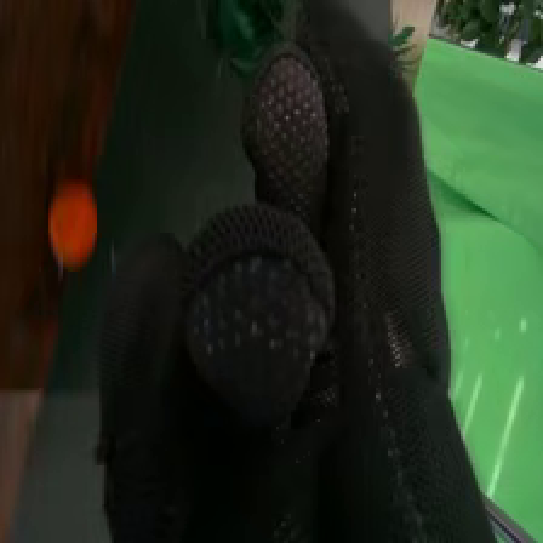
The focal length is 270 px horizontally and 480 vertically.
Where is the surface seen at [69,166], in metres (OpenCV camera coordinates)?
(-0.061, -0.017, 0.080)

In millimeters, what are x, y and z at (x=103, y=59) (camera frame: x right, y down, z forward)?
(-52, -36, 82)

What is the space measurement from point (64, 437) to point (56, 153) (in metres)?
0.058

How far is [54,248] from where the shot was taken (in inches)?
3.22

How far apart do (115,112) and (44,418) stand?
0.203 ft

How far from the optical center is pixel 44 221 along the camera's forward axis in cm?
7.8

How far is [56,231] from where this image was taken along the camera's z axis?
81 millimetres

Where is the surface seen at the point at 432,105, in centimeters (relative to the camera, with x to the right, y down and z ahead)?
(67.7, -39.4, 116.0)

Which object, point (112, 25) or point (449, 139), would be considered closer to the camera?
point (112, 25)

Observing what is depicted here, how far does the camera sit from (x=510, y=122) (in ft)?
3.366

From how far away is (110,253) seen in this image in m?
0.097

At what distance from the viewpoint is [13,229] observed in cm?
7.3

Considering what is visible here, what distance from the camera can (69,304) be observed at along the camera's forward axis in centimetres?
8.9

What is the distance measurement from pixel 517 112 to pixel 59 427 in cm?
139.7

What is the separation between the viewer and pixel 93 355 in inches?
3.91

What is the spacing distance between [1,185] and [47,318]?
0.026m

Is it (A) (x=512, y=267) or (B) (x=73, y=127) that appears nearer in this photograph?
(B) (x=73, y=127)

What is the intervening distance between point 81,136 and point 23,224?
0.79 inches

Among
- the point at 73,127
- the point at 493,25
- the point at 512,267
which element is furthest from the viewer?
the point at 493,25

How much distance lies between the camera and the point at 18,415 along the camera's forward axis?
0.276ft

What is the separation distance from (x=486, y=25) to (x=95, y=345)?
288.8 cm

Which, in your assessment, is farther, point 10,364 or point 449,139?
point 449,139

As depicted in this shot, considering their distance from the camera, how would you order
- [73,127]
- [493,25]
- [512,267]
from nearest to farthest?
[73,127] → [512,267] → [493,25]
